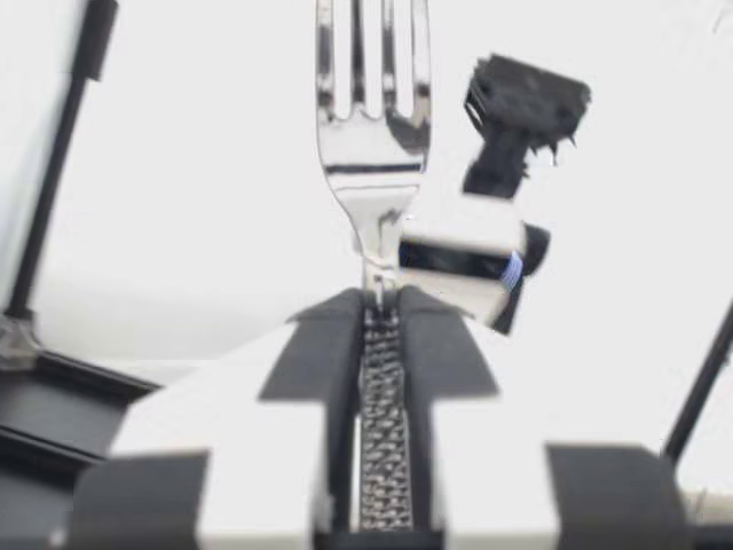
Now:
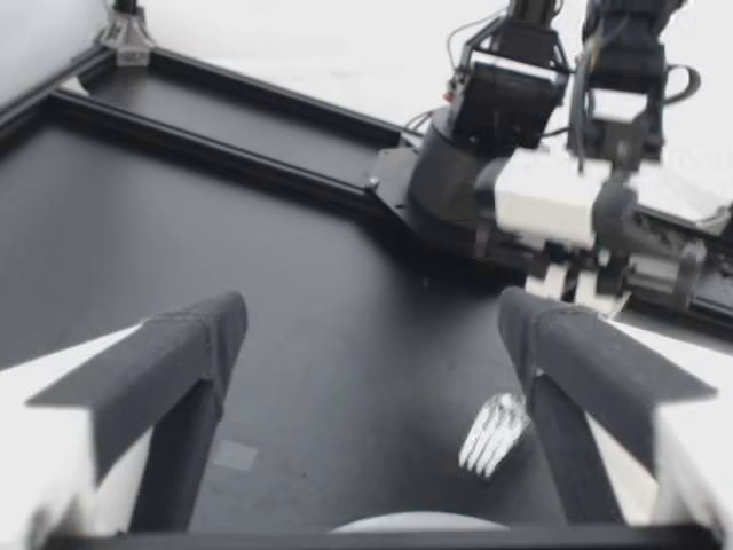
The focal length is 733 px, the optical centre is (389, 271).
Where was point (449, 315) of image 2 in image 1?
out of view
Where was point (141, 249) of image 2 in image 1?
out of view
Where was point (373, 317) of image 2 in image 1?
out of view
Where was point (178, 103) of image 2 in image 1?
[59, 413]
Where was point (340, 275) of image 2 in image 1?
out of view
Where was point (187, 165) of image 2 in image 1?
[60, 488]
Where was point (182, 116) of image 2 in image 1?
[62, 427]
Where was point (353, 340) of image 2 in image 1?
out of view
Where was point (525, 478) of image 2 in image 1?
out of view
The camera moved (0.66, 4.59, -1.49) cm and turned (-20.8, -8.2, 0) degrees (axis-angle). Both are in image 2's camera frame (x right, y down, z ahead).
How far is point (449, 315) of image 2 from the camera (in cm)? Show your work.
Match in image 1: out of view, so can't triangulate
Depth ≈ 60.1 cm
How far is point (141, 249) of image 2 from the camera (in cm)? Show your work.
Match in image 1: out of view, so can't triangulate
Depth ≈ 56.5 cm
